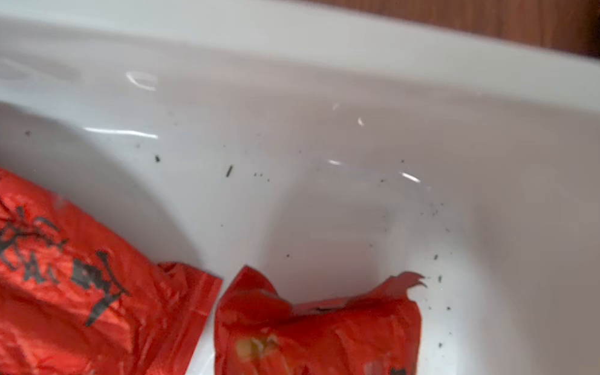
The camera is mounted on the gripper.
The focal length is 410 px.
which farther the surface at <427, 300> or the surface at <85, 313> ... The surface at <427, 300>.
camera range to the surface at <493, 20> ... 121 millimeters.
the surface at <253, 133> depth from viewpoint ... 110 millimeters.
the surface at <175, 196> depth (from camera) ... 111 millimeters.
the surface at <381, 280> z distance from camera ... 122 millimeters.
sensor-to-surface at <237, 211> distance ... 114 millimeters.
